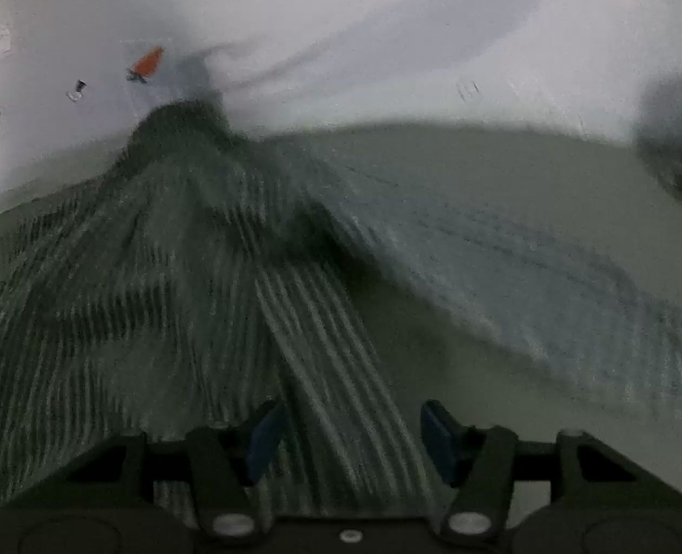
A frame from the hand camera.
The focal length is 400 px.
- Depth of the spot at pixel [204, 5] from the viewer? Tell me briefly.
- The spot at pixel [204, 5] appears at a camera distance of 389 mm.
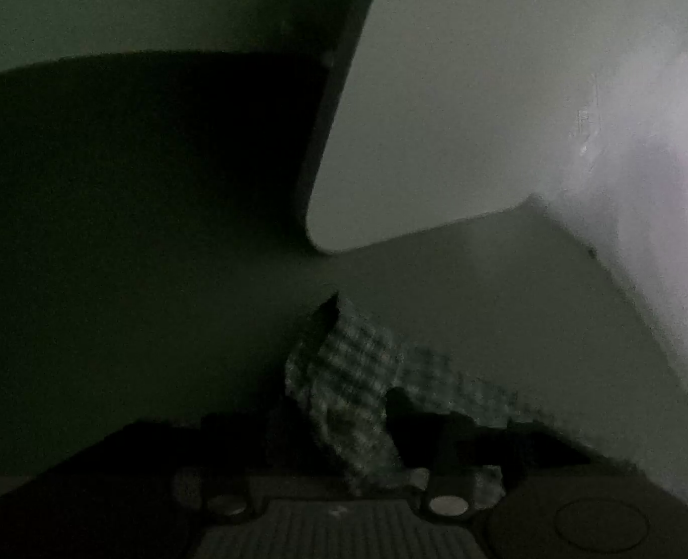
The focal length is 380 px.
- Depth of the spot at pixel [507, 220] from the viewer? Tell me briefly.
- The spot at pixel [507, 220] appears at a camera distance of 443 mm.
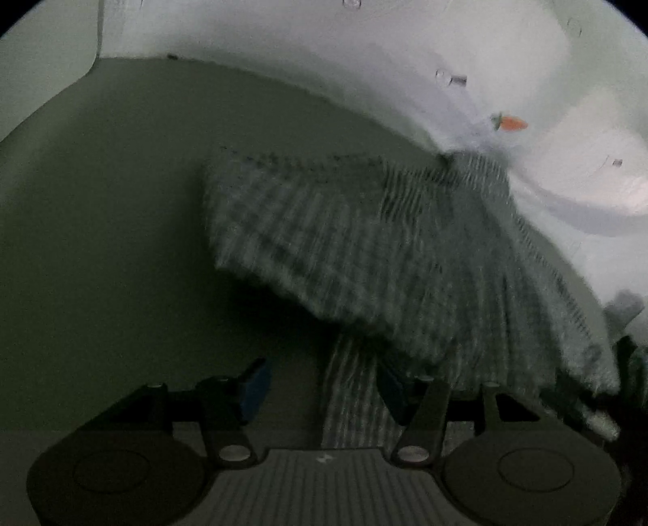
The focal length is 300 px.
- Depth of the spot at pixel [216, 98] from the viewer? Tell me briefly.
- The spot at pixel [216, 98] appears at a camera distance of 330 mm.
